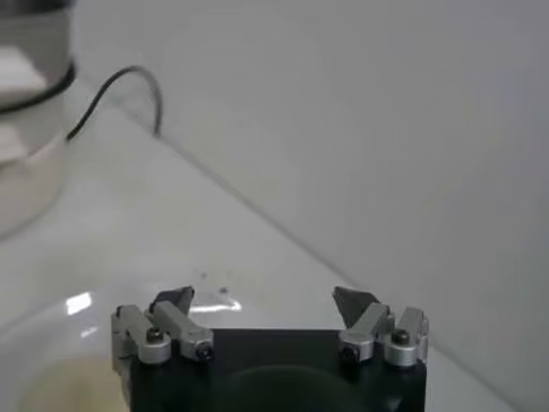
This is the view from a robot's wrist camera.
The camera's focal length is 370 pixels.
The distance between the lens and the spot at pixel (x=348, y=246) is 46.0 cm.
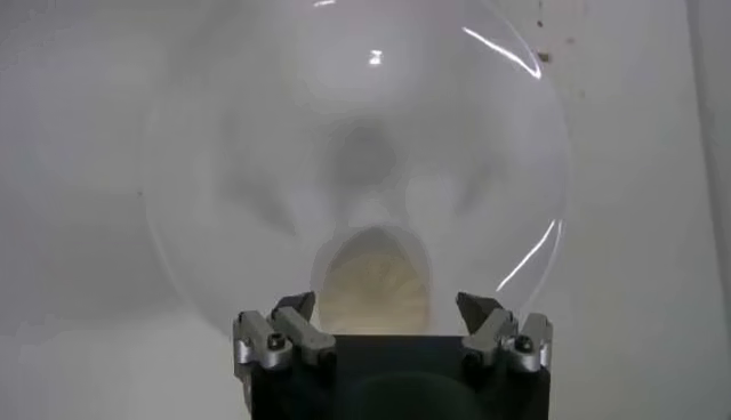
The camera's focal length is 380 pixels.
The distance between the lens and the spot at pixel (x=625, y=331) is 32.1 cm.
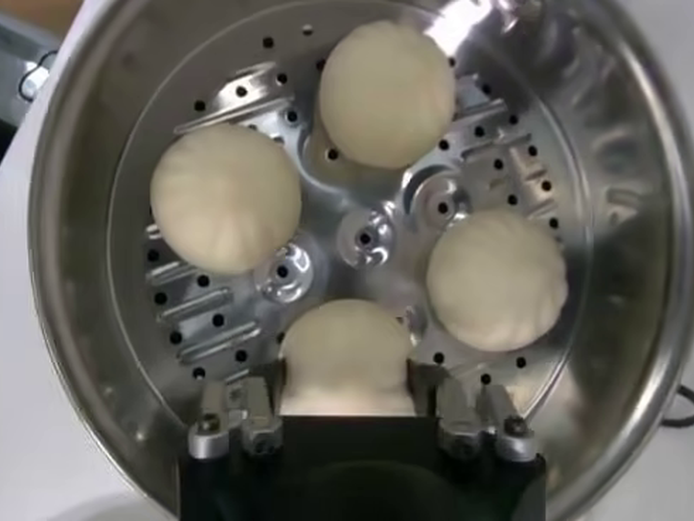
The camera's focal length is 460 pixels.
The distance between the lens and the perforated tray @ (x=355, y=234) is 26.5 cm.
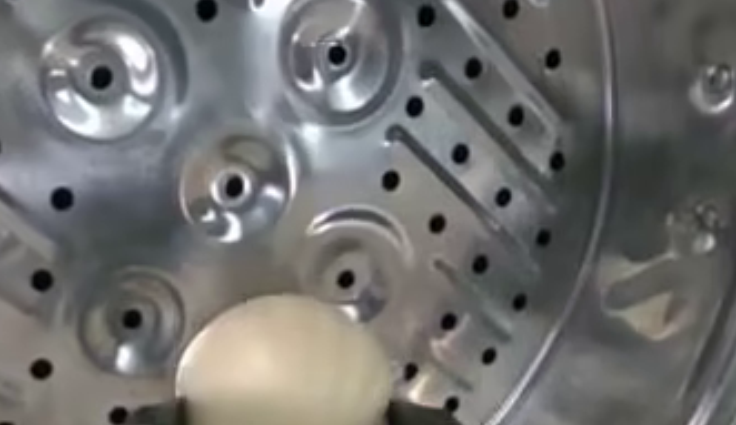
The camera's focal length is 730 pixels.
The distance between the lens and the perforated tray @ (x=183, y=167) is 21.9 cm.
